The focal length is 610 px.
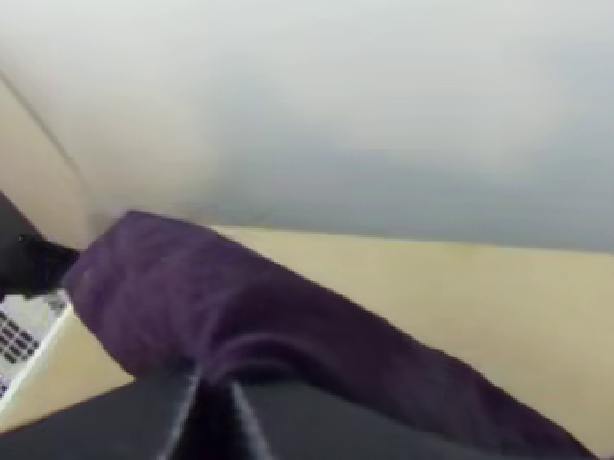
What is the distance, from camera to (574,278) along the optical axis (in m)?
0.60

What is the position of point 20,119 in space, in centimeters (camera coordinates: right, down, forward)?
(-65.5, -25.6, 127.4)

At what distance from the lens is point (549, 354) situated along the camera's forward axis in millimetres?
561

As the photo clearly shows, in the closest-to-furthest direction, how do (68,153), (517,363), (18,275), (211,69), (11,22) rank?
(18,275), (517,363), (211,69), (11,22), (68,153)

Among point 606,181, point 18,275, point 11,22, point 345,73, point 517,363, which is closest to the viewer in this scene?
point 18,275

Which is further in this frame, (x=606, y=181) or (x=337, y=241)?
(x=337, y=241)

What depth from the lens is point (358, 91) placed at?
77.2cm

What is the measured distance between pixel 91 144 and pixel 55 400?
59.6 centimetres

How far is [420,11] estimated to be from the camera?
637mm

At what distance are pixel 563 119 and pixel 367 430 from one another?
0.68 metres

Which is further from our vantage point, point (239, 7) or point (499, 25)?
point (239, 7)

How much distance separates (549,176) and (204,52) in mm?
504

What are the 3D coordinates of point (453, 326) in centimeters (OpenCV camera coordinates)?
(15.9, 10.3, 63.4)

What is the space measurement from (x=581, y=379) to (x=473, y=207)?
357mm

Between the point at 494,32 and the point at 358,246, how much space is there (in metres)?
0.32

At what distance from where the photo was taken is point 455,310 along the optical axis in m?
0.65

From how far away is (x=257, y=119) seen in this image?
2.973 ft

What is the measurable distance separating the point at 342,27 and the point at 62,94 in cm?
65.3

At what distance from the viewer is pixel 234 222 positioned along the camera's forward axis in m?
1.17

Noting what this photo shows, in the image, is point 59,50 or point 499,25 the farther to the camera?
point 59,50

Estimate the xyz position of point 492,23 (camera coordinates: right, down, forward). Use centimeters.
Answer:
(20.5, -21.7, 60.7)

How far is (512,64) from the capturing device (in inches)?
25.01

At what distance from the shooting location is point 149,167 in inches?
45.65
